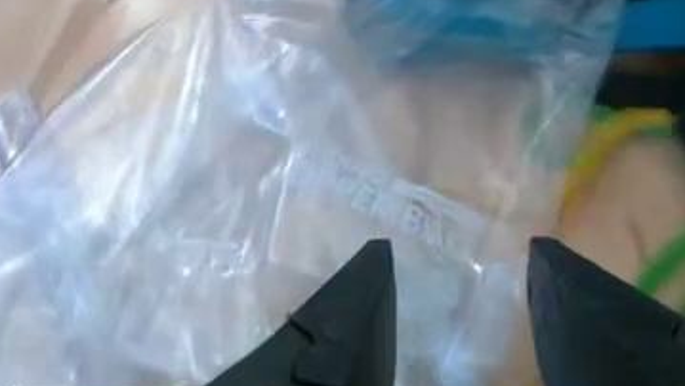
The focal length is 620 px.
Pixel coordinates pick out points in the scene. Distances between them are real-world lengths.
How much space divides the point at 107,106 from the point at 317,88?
0.093 meters

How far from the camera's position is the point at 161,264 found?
0.212 meters

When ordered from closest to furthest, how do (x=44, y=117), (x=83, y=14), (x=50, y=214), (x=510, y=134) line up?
(x=510, y=134)
(x=50, y=214)
(x=44, y=117)
(x=83, y=14)

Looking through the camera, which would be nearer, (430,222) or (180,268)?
(430,222)

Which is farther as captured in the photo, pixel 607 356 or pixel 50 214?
pixel 50 214

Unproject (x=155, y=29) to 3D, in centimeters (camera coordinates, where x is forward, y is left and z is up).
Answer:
(27.4, 7.9, 7.0)

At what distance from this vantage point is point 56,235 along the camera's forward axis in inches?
9.28

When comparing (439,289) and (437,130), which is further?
(437,130)

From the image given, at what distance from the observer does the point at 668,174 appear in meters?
0.163

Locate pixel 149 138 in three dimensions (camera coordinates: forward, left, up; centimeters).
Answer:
(24.3, 7.2, 2.1)

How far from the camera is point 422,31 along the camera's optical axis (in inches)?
8.02

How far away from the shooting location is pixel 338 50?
227mm

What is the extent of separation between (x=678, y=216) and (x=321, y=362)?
13.0 cm

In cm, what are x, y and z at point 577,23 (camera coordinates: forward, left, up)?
(17.8, -7.0, 5.1)

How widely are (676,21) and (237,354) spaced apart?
15.6 cm

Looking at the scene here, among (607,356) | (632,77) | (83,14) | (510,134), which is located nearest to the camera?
(607,356)

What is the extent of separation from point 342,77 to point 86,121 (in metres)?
0.110

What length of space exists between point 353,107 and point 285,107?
0.027 m

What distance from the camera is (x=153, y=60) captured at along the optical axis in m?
0.265

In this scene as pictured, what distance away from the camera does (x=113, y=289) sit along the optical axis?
21.5 cm

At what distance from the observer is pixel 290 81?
0.756 ft

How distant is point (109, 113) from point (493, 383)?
185mm

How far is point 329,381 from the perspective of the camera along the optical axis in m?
0.062
